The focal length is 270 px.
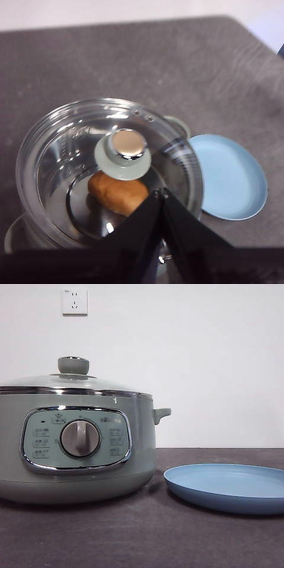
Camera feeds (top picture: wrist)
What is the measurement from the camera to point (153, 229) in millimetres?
98

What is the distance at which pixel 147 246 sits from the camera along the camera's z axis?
8.7cm

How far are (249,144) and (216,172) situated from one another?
14.7 cm

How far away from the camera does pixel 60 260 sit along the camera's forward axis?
0.183 ft

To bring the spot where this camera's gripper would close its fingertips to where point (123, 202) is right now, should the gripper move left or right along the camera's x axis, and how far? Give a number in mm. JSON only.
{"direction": "left", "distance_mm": 35}

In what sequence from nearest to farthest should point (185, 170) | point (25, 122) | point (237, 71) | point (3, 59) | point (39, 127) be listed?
point (39, 127) → point (185, 170) → point (25, 122) → point (3, 59) → point (237, 71)

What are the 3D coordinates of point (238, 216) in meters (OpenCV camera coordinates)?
(0.185, 0.143, 0.507)

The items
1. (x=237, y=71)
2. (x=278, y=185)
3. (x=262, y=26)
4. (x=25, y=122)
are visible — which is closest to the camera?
(x=25, y=122)

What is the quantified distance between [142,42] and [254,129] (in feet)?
1.387

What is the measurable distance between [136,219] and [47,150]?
294 millimetres

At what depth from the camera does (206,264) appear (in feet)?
0.171

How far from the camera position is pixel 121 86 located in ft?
2.207

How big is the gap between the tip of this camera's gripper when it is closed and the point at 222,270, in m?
0.082

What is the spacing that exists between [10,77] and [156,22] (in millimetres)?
536

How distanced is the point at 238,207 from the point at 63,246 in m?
0.360

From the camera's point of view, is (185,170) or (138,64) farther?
(138,64)

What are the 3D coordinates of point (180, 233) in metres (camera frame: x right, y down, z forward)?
(0.012, 0.029, 0.086)

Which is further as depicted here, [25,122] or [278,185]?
[278,185]

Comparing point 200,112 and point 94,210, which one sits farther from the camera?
point 200,112

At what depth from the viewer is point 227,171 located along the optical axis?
57.6 cm

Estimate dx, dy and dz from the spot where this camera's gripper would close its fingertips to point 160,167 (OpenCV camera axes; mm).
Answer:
(21, 16, 312)

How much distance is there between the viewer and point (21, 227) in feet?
1.044

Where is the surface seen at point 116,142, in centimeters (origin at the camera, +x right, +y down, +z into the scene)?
(-3.0, 0.1, 32.1)

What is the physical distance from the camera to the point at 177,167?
1.371ft

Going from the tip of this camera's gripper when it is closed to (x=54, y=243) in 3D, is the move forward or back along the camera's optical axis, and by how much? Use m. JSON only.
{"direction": "forward", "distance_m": 0.167}

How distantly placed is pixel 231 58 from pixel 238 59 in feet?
0.105

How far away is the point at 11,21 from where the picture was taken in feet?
2.319
